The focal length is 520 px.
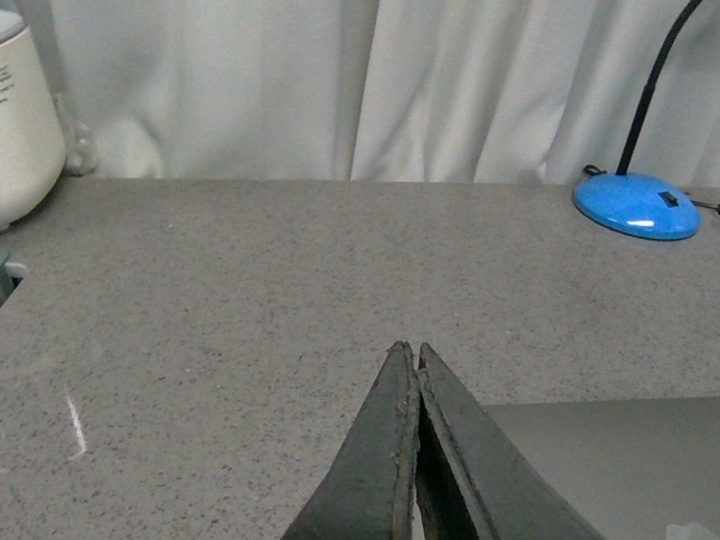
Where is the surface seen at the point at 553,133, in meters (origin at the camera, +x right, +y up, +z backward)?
(0.239, 0.169, -0.637)

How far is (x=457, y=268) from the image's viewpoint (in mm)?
500

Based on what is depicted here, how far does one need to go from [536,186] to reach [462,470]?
660mm

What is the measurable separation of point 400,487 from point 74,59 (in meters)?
0.657

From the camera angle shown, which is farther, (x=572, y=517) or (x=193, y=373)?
(x=193, y=373)

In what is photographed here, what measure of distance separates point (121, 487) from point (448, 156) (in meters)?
0.521

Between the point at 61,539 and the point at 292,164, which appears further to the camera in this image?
the point at 292,164

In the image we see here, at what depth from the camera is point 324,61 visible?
0.560 m

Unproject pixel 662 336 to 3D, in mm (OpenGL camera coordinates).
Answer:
(254, -56, -434)

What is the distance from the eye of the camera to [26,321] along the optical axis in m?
0.397

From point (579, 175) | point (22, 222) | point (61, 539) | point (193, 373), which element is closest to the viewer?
point (61, 539)

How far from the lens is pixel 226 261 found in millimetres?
483

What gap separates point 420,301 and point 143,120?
1.368ft

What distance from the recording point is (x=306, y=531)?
0.058 metres

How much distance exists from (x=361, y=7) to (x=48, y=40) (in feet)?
1.141

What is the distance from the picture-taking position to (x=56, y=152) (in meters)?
0.548

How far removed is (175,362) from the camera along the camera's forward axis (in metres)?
0.372

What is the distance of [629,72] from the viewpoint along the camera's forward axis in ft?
2.012

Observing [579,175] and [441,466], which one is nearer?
[441,466]

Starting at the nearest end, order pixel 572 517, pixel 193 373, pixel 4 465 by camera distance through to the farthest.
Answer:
pixel 572 517, pixel 4 465, pixel 193 373

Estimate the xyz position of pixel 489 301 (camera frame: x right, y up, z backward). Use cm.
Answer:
(11.5, -2.8, -46.0)

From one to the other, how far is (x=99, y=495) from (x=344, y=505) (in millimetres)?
282

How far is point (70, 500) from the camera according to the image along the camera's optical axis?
0.922 ft
